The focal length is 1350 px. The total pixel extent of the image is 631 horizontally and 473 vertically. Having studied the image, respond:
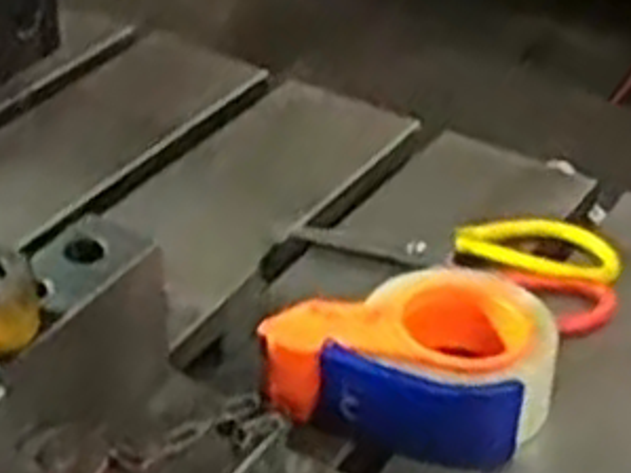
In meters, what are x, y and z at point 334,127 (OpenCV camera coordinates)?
(0.015, -0.090, 1.113)

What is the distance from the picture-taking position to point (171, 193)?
1057mm

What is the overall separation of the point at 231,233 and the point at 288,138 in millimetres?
102

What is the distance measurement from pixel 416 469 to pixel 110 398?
21.3cm

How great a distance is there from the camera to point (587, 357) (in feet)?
2.842

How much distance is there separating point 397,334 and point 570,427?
0.405 ft

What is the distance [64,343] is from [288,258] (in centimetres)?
33.3

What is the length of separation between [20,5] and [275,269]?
0.427 m

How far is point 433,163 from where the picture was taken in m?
1.005

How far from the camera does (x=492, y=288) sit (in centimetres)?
83.8

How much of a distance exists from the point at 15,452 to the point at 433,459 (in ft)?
0.978

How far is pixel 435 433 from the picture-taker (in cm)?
77.9

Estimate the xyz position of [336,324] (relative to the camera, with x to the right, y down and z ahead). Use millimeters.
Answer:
(11, 51, 793)

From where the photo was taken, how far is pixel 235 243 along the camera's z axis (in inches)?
41.23

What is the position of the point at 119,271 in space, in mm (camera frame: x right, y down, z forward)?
(-89, 16, 605)

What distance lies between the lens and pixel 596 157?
2518 mm

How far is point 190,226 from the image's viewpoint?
1047 mm

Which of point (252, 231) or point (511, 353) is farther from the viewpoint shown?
point (252, 231)

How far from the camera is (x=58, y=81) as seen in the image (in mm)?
1236
